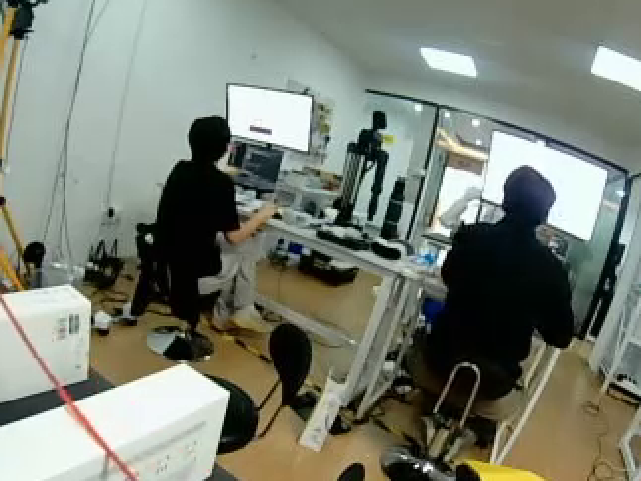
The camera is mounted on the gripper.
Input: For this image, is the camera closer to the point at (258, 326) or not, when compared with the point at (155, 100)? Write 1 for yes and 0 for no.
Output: 1
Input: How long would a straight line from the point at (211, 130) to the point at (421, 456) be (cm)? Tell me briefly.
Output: About 176 centimetres.
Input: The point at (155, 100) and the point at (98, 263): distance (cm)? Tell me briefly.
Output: Close to 132 centimetres.
